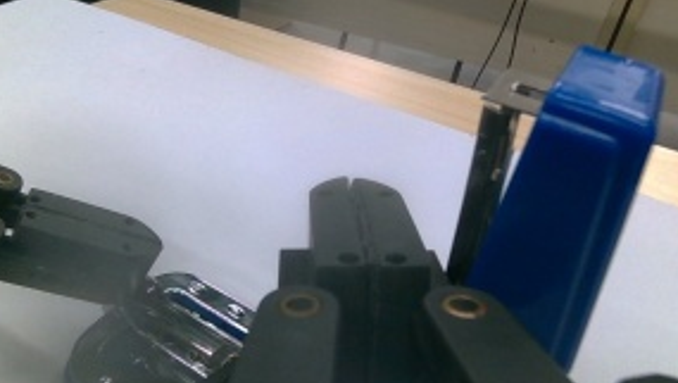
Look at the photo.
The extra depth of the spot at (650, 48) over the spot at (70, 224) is 42.0 in.
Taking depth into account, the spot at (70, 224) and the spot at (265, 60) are 11.8 in apart.
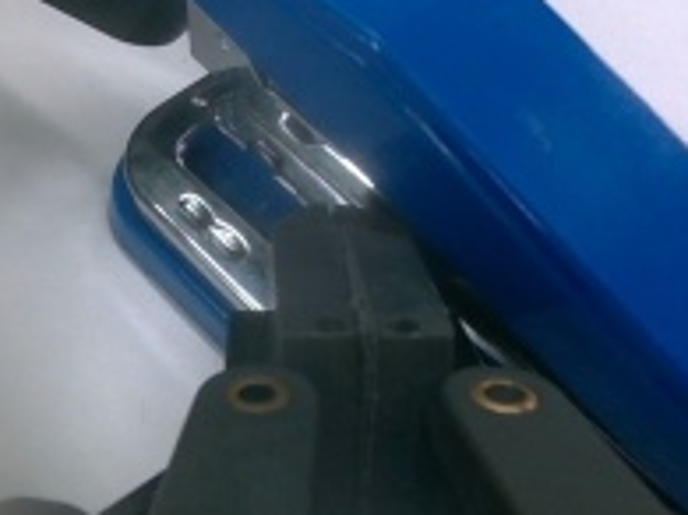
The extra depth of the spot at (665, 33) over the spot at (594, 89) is 3.3 in.
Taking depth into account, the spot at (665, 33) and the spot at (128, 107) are 4.5 in apart.
